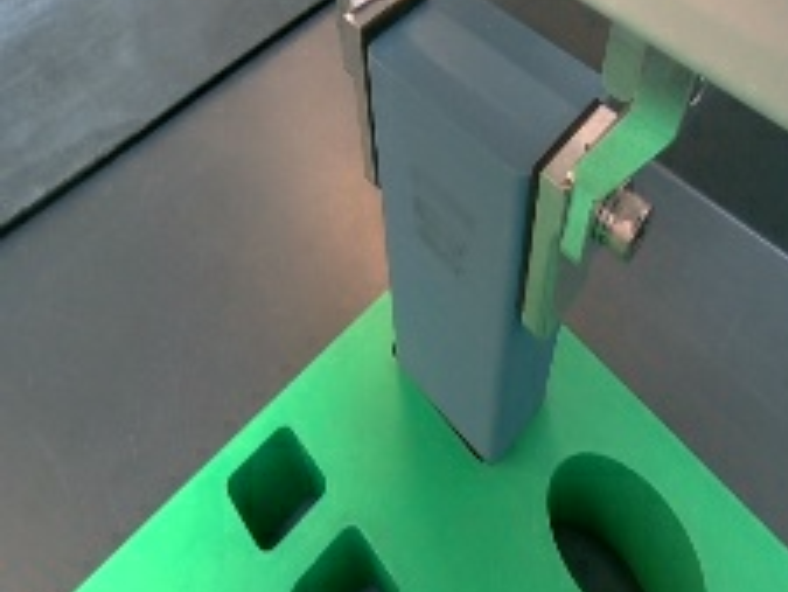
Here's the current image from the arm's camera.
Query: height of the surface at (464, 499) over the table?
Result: approx. 4.9 cm
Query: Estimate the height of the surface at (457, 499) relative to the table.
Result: approx. 4.9 cm
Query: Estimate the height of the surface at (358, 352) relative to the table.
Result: approx. 4.9 cm
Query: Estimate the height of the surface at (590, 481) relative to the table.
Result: approx. 3.4 cm
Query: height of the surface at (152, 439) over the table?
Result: approx. 0.0 cm
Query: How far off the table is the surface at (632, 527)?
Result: approx. 2.6 cm
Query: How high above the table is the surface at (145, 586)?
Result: approx. 4.9 cm
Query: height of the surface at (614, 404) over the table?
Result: approx. 4.9 cm
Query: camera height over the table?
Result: approx. 22.4 cm
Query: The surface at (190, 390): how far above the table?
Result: approx. 0.0 cm
